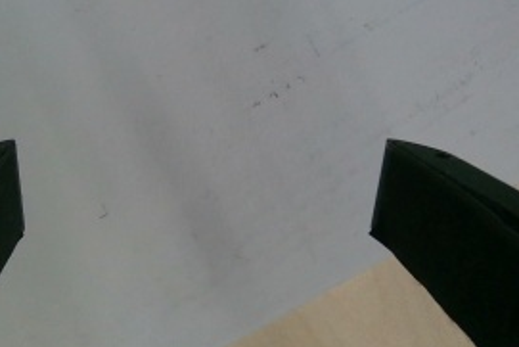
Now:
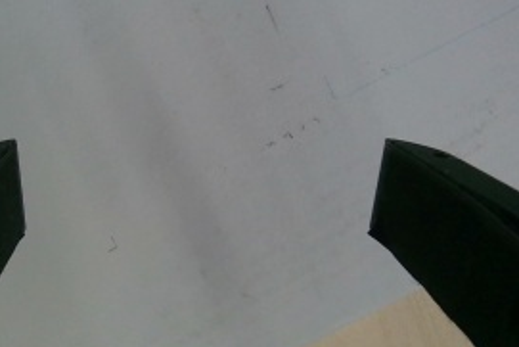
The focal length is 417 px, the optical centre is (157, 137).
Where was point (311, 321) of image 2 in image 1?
[305, 280]
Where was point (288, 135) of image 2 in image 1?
[273, 95]
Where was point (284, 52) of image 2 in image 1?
[265, 12]
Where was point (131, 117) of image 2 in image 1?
[115, 84]
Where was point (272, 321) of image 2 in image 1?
[267, 282]
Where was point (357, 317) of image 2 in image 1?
[351, 275]
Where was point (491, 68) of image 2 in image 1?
[474, 19]
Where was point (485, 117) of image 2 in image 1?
[471, 69]
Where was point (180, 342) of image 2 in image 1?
[176, 307]
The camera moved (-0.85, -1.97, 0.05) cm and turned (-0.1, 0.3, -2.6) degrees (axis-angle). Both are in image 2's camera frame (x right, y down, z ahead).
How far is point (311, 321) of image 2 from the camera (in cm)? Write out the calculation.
Match in image 1: (305, 280)
Lens distortion: small
With the camera's turn undone = (305, 280) rotated by (0.1, -0.3, 2.6) degrees = (296, 285)
Disparity in y = 285 - 321 = -36 px
Pixels from centre = 285 - 137 = 148 px
Depth = (focal length · move down - pixels from centre · move ahead) / disparity = (417 · (-1.97) - 148 · 0.05) / (-36) = (-821.49 - 7.4) / (-36) = -828.89 / (-36) = 23.0 cm
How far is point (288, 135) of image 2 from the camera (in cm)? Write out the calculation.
Match in image 1: (273, 95)
Lens distortion: small
With the camera's turn undone = (273, 95) rotated by (0.1, -0.3, 2.6) degrees = (272, 100)
Disparity in y = 100 - 135 = -35 px
Pixels from centre = 100 - 137 = -37 px
Depth = (focal length · move down - pixels from centre · move ahead) / disparity = (417 · (-1.97) - (-37) · 0.05) / (-35) = (-821.49 - (-1.85)) / (-35) = -819.64 / (-35) = 23.4 cm
